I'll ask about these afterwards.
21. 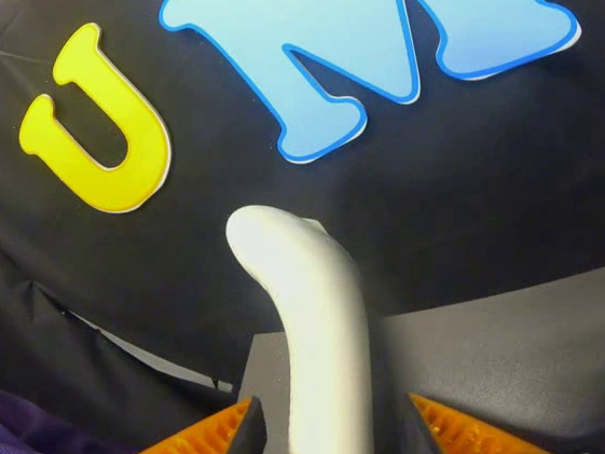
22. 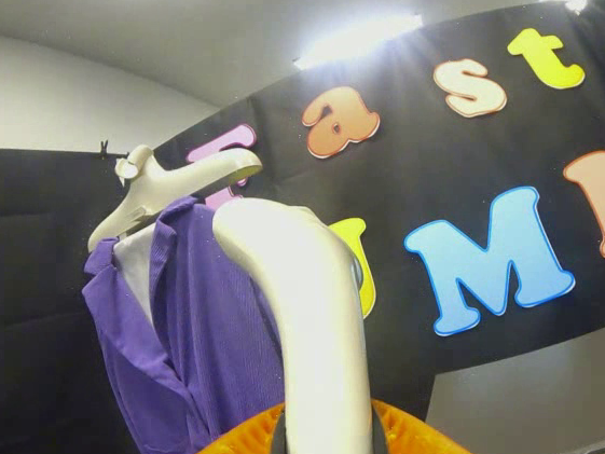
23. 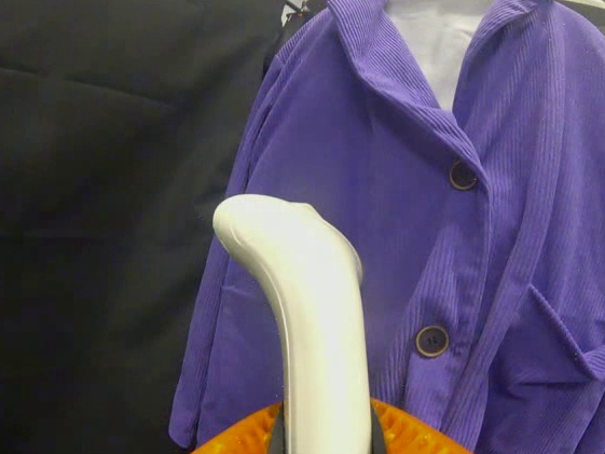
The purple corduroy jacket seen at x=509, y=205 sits one hundred ninety-seven millimetres from the camera.
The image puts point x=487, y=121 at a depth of two hundred twenty millimetres.
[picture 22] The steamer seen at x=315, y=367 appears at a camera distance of one hundred seventeen millimetres.
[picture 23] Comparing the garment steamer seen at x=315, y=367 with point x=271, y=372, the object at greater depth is point x=271, y=372.
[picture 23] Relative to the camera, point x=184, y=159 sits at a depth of seven hundred ninety-seven millimetres.
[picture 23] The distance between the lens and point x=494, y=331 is one hundred seventy-two millimetres.
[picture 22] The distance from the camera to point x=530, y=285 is six hundred seventy-three millimetres.
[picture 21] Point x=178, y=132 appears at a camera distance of four hundred forty-five millimetres.
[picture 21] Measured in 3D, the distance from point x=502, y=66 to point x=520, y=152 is one hundred eleven millimetres.
